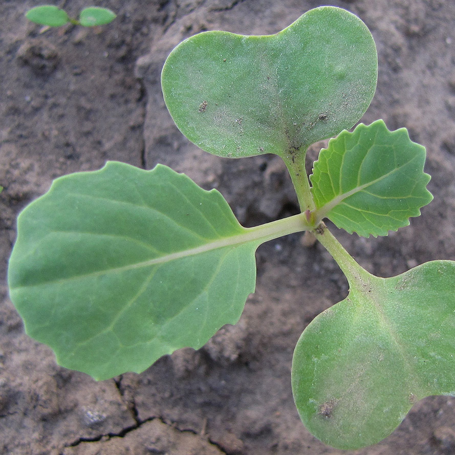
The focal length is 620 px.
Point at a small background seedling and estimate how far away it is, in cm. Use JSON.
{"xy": [64, 18], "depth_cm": 7.2}
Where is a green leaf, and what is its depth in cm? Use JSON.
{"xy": [127, 268], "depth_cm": 5.1}
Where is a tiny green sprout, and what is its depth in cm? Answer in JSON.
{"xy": [202, 260], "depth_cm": 5.3}
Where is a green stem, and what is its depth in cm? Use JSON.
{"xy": [343, 260], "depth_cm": 5.7}
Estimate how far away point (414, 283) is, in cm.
5.6
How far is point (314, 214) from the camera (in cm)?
5.7
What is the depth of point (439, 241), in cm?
6.7
